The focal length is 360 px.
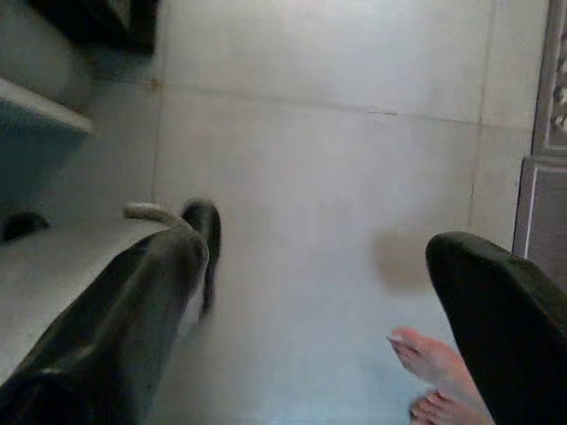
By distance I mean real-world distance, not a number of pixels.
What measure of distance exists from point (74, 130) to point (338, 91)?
44.6 cm

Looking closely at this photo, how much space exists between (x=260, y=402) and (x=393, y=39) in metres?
0.704

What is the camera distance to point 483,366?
76 mm

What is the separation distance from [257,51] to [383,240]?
408mm

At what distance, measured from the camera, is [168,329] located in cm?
7.8

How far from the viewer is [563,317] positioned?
61 mm

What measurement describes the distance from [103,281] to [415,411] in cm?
74.8

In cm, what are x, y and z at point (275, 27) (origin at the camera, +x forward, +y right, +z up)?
(63.1, -1.2, 31.9)

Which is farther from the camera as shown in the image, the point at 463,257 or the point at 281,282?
the point at 281,282

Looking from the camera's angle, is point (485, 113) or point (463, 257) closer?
point (463, 257)

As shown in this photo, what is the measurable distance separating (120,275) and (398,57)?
70.3 cm

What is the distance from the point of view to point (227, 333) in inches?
24.72

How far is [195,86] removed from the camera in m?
0.622

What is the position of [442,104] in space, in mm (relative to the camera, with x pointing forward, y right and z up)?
(674, 304, 198)

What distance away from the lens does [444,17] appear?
66.5cm

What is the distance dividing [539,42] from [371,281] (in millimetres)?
562

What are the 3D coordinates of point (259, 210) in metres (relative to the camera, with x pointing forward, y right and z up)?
(0.629, -0.040, -0.003)

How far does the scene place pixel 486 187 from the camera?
0.690m

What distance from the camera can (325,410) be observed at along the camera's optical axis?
661 millimetres

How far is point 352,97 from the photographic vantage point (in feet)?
2.139
